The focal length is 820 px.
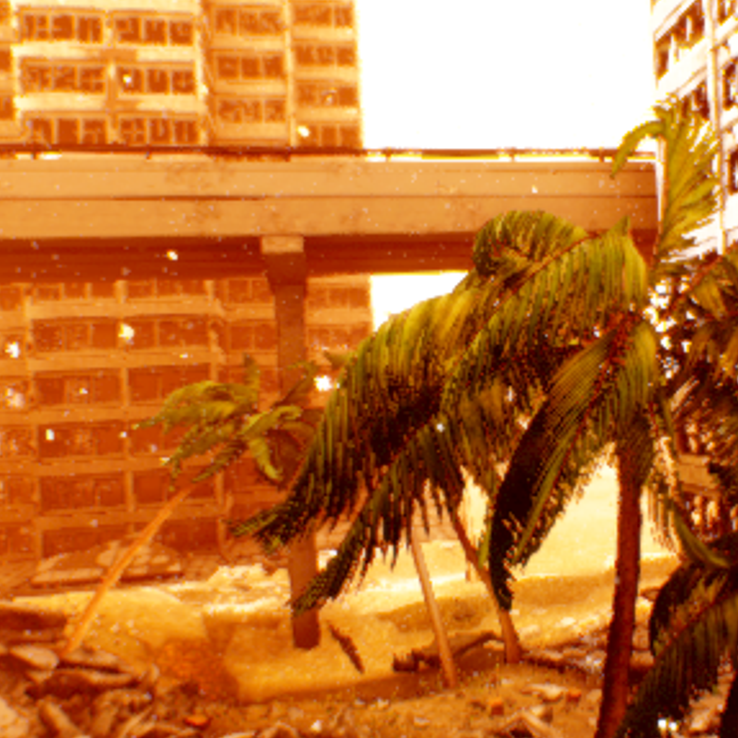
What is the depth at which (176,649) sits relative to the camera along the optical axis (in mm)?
35053

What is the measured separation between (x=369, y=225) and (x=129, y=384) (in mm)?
22391

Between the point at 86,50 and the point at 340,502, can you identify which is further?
the point at 86,50

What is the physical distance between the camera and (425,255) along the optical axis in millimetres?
40631

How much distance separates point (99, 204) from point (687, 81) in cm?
2272

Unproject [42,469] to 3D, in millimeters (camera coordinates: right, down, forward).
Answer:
(-17899, 5694, 50296)

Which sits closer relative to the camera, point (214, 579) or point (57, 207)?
point (57, 207)

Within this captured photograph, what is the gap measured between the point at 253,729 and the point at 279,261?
18.9 m

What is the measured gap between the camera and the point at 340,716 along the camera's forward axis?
69.7 ft

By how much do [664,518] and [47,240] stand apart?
31203mm

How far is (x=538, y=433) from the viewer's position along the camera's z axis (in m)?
8.48

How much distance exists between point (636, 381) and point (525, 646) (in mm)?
25567

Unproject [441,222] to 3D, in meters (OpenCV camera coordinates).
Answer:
(3.24, -6.13, 34.36)

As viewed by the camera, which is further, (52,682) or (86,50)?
(86,50)

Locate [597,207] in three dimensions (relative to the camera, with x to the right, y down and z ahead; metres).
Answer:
(10.09, -7.05, 34.61)

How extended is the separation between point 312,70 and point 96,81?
54.6 feet

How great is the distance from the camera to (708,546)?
22.4 ft

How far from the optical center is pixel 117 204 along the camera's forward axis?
110 ft

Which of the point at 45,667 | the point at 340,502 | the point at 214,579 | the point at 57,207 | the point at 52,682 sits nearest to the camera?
the point at 340,502

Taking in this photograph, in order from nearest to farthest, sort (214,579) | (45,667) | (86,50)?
1. (45,667)
2. (214,579)
3. (86,50)

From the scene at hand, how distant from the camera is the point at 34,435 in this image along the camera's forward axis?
50.4 metres

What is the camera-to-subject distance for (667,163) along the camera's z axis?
9343 millimetres

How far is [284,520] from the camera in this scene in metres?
9.36
